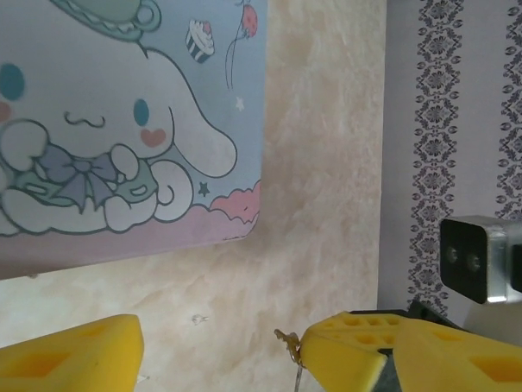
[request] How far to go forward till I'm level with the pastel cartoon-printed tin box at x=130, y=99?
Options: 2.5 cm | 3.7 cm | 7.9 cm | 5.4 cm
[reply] 3.7 cm
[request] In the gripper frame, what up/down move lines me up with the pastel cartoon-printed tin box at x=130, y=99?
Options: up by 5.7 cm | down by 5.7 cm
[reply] up by 5.7 cm
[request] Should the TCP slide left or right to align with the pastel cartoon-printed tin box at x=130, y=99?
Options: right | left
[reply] left
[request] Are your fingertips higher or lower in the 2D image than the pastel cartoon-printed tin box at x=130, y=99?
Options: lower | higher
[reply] lower
